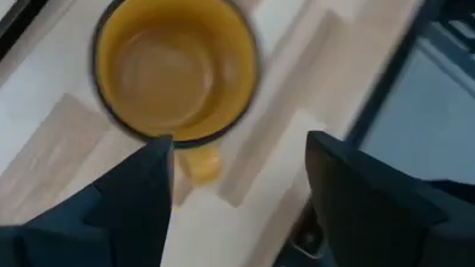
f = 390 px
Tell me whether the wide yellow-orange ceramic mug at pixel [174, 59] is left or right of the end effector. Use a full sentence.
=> From the hand's current position, the wide yellow-orange ceramic mug at pixel [174, 59] is to the left.
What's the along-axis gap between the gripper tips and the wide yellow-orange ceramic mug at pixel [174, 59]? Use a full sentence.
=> The approach-axis offset between the TCP and the wide yellow-orange ceramic mug at pixel [174, 59] is 8.9 inches.
